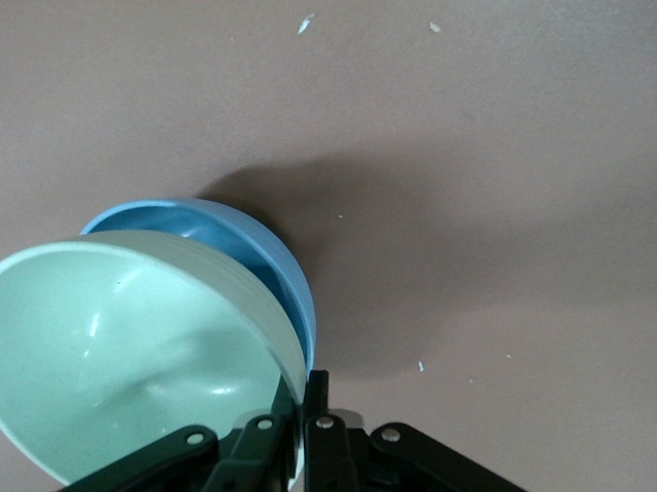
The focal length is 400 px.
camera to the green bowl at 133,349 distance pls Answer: Somewhere near 185 mm.
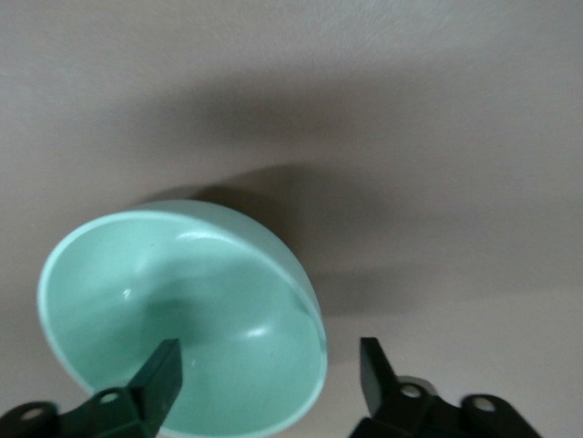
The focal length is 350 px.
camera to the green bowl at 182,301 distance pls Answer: Somewhere near 210 mm.
